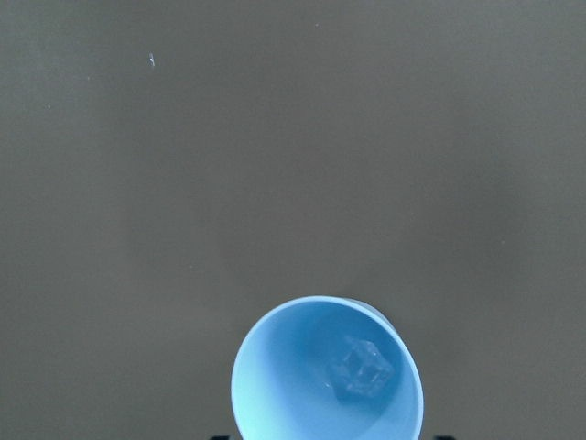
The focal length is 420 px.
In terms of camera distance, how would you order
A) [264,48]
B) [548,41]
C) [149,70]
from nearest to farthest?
[548,41], [264,48], [149,70]

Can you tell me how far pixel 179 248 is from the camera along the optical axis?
0.983 ft

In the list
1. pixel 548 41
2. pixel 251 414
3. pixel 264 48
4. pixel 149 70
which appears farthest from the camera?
pixel 149 70

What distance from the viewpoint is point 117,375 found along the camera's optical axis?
308 millimetres

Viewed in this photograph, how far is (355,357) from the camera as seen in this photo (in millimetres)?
257

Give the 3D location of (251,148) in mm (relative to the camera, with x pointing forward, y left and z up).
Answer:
(288, 29, 48)

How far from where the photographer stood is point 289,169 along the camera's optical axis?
0.921 ft

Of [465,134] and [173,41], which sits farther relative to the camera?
[173,41]

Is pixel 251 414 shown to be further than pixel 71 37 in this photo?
No

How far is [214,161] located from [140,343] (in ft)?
0.462

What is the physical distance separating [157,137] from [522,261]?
0.832 ft

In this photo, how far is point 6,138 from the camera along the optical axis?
34.4cm

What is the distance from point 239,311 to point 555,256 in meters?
0.195

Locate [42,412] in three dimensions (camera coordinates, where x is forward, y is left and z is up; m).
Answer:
(0.325, 0.194, -0.150)

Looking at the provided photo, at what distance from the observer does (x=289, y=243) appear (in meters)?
0.279

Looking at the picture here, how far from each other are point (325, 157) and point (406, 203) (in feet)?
0.194

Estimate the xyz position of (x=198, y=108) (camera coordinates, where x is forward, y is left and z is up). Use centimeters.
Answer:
(30.0, 6.8, 7.8)

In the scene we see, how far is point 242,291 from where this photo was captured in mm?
286

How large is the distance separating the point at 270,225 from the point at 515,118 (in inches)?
6.37

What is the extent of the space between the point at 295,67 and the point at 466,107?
0.112 metres

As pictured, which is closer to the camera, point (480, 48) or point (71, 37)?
point (480, 48)

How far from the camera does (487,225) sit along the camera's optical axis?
248mm

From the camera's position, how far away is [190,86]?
30.2 centimetres
